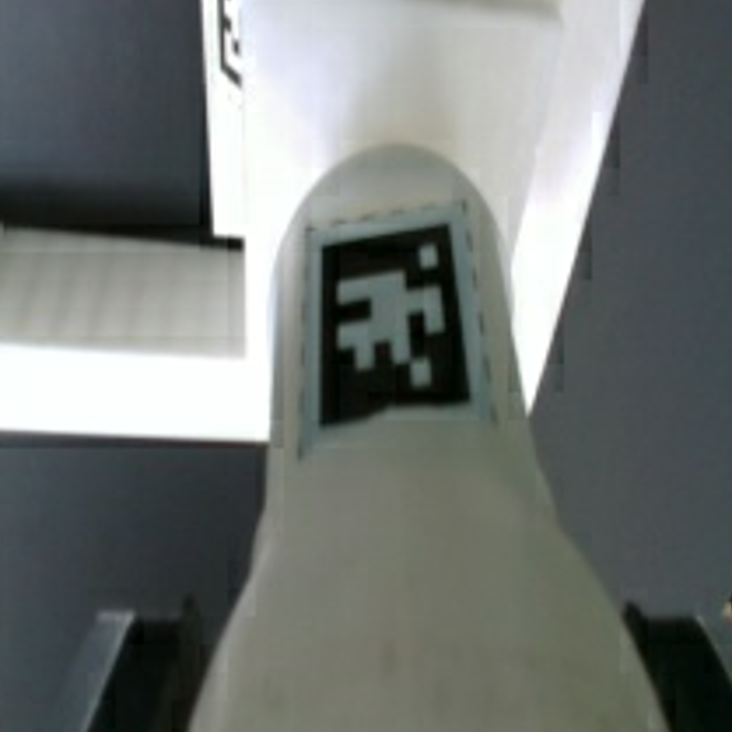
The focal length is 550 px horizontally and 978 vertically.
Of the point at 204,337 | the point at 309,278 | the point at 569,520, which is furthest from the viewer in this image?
the point at 569,520

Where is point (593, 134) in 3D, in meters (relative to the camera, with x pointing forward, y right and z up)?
(0.142, 0.059, 0.034)

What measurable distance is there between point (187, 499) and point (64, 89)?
0.350 ft

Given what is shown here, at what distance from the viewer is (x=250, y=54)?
0.312 feet

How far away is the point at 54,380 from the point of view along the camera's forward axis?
162mm

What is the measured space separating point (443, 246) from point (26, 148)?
139 millimetres

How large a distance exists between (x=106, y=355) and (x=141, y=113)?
0.041m

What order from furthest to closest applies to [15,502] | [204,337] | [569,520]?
[569,520]
[15,502]
[204,337]

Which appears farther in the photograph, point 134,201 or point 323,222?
point 134,201

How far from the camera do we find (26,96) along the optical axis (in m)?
0.160

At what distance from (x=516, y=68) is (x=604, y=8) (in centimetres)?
4.4

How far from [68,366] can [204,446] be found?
2.65 inches

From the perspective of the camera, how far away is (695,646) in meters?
0.086

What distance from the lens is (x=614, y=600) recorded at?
290 millimetres

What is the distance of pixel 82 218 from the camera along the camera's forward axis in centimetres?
17.6

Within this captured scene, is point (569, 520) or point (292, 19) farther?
point (569, 520)

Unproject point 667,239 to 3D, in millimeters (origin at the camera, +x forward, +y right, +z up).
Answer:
(198, 108, 26)

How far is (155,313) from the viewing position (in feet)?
0.555

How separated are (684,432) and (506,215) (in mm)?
173

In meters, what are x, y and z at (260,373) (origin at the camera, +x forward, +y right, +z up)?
(0.125, -0.024, -0.001)

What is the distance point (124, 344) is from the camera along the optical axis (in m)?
0.163

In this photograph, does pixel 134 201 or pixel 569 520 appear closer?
pixel 134 201

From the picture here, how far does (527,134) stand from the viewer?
0.343 feet
